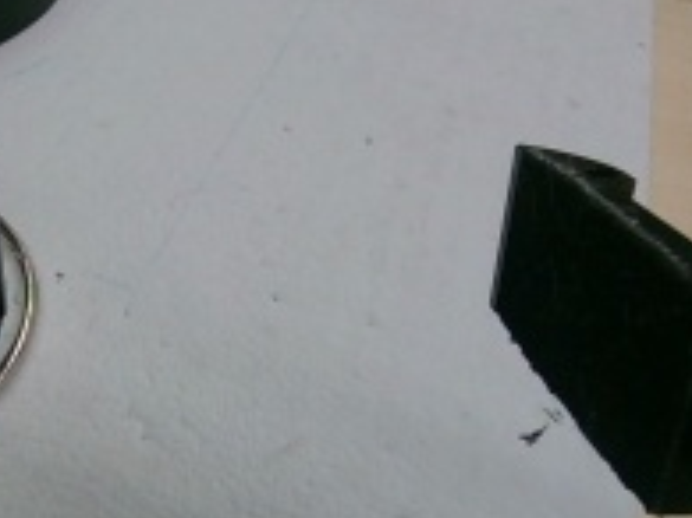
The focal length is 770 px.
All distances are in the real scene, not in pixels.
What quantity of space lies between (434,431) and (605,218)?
9.3 cm

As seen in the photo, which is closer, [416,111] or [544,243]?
[544,243]

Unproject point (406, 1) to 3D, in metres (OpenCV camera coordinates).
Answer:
(0.022, -0.100, 0.307)

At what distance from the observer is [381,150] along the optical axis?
24.1 centimetres

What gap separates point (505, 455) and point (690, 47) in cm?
22.5

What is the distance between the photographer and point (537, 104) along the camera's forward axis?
10.67 inches

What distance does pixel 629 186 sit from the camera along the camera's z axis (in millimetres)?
103

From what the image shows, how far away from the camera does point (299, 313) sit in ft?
0.63

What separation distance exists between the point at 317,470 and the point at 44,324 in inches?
2.82

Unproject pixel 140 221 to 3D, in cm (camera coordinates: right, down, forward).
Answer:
(-5.6, -1.0, 20.2)

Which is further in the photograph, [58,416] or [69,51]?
[69,51]

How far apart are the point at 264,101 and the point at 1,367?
0.411 feet

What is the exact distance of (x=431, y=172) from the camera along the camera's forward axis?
23.8 cm

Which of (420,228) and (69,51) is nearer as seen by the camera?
(420,228)

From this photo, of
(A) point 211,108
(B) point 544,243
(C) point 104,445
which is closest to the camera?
(B) point 544,243

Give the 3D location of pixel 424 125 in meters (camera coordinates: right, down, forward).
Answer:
(0.023, -0.042, 0.253)

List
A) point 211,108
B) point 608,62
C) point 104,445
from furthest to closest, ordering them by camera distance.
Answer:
1. point 608,62
2. point 211,108
3. point 104,445

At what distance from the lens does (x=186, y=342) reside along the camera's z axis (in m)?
0.18

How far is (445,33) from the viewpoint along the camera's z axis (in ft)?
0.97

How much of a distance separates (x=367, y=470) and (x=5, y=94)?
0.16m

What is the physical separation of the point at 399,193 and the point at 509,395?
0.07m

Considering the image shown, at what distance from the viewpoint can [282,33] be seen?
10.97 inches

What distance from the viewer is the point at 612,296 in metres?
0.09
